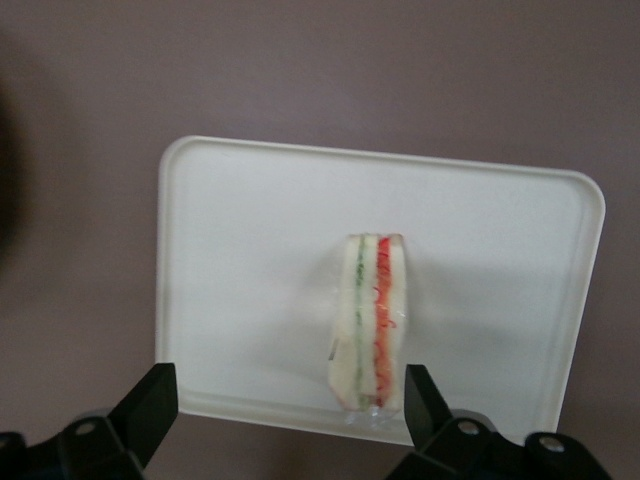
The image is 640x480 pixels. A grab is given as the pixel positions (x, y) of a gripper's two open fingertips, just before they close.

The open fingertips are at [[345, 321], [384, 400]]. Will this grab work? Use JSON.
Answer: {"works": false, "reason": "slips"}

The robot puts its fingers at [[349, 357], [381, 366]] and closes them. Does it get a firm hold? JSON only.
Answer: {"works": false, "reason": "too_narrow"}

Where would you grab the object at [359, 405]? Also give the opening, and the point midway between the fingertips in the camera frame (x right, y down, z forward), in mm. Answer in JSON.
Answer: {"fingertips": [[319, 361], [409, 358]], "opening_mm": 68, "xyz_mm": [31, 86, 290]}

